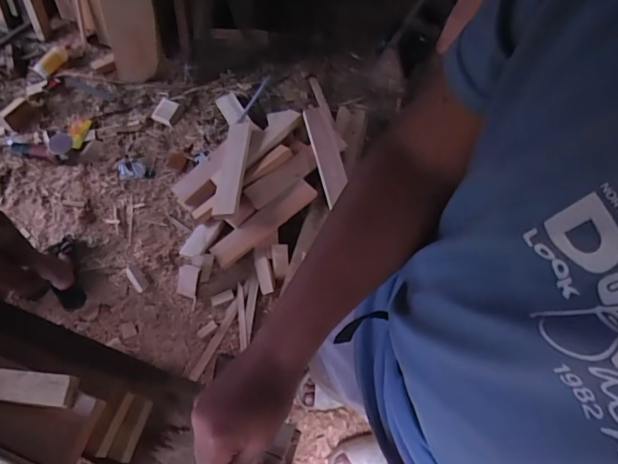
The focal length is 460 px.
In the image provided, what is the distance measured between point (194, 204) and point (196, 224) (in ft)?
0.236

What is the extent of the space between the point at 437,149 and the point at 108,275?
1.366 metres

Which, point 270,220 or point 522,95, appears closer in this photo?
point 522,95

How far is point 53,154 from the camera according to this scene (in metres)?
1.651

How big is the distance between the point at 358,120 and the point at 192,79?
716 millimetres

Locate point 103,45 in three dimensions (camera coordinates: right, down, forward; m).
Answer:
(-0.923, -0.837, 1.951)

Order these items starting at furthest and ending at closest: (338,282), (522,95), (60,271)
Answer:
(60,271)
(338,282)
(522,95)

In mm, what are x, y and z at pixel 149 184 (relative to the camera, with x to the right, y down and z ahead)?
(-594, -176, 1648)

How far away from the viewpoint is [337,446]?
1288mm

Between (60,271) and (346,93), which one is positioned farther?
(346,93)

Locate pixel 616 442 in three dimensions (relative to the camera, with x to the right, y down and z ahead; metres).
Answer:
(0.138, 0.095, 0.224)

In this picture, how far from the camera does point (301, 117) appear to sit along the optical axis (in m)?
1.633

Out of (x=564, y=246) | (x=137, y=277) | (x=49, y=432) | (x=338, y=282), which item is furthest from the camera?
(x=137, y=277)

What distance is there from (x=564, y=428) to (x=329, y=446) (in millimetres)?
1150

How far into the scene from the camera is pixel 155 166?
5.521 ft

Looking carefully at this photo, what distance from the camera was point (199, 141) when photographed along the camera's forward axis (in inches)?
67.78

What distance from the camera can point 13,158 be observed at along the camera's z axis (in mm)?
1656

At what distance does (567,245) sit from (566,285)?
0.076ft

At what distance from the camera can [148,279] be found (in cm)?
149.3

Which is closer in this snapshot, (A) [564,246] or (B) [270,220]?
(A) [564,246]

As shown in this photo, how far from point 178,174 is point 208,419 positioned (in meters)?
1.378

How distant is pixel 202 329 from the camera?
142.5cm

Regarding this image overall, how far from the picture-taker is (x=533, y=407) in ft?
0.877
